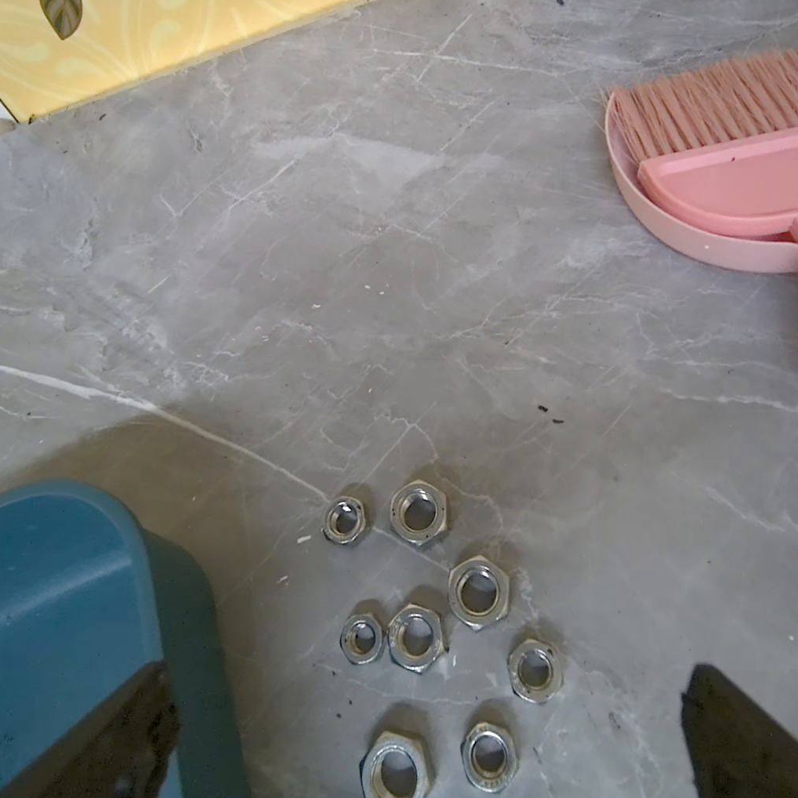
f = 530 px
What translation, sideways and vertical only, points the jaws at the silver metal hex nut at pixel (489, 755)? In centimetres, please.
2.5 centimeters to the right, 10.9 centimeters down
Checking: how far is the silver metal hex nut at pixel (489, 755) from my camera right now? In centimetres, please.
19.2 centimeters
